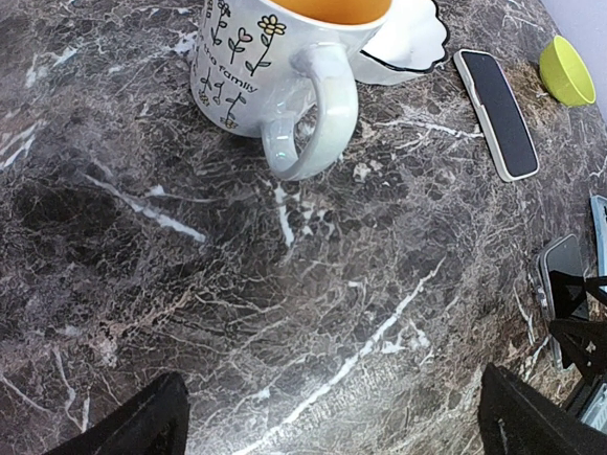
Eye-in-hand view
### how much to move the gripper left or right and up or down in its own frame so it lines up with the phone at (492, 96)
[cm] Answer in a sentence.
Aligning the claw with the phone at (492, 96) in the gripper's own frame takes 17.4 cm right and 5.3 cm up.

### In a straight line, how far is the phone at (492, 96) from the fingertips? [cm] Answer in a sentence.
The phone at (492, 96) lies roughly 35.4 cm from the fingertips.

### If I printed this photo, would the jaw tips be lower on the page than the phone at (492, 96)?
Yes.

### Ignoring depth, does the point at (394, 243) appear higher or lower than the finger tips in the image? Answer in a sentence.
The point at (394, 243) is higher in the image.

